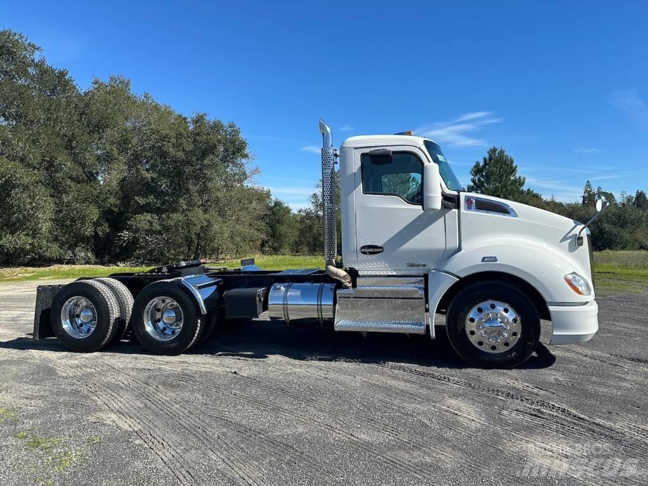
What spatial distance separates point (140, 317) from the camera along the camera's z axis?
6062 millimetres

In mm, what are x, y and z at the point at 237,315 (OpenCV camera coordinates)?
(-1221, 1024, 6082)

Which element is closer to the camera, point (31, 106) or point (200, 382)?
point (200, 382)

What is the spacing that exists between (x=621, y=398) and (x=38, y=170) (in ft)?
90.7

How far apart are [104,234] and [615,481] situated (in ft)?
102

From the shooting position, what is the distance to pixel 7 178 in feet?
68.0

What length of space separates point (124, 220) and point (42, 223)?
7.57 meters

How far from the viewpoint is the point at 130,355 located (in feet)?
19.9

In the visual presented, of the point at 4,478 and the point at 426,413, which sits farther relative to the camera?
the point at 426,413

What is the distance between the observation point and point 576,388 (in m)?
4.55

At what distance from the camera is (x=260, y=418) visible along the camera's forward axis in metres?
3.88

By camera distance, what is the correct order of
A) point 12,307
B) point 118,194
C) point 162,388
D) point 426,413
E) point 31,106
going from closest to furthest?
1. point 426,413
2. point 162,388
3. point 12,307
4. point 31,106
5. point 118,194

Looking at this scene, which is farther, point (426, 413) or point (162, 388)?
point (162, 388)

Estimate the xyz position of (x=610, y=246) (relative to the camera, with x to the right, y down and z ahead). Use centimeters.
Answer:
(3419, 42, 5138)

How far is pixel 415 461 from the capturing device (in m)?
3.13

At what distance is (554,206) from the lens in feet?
198

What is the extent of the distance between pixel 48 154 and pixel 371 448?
26690mm

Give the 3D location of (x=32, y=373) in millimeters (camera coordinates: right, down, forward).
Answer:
(-3577, 1604, 5281)

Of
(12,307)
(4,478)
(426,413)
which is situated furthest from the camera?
(12,307)

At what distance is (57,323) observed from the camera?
20.6 ft

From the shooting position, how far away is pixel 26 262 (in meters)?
26.1

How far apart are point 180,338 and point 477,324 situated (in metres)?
3.93

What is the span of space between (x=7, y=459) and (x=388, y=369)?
12.3 ft
